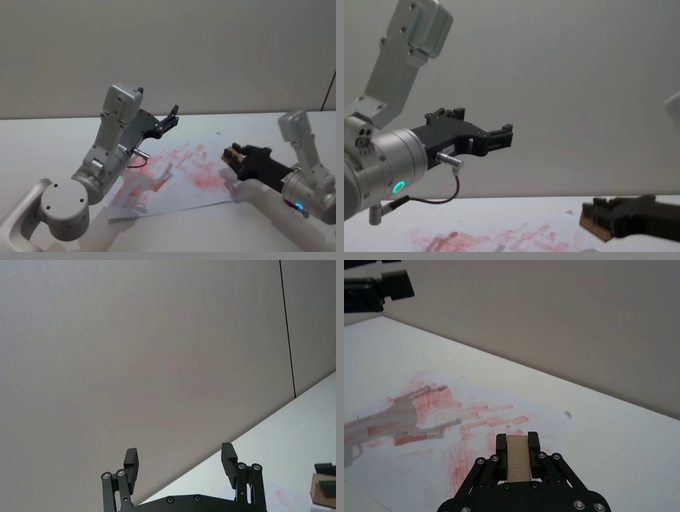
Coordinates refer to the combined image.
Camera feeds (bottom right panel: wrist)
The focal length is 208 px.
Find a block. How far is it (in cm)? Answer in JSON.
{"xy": [518, 462], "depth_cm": 15.0}
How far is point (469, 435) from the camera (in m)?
0.277
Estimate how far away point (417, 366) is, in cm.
41.4
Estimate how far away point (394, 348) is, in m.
0.473
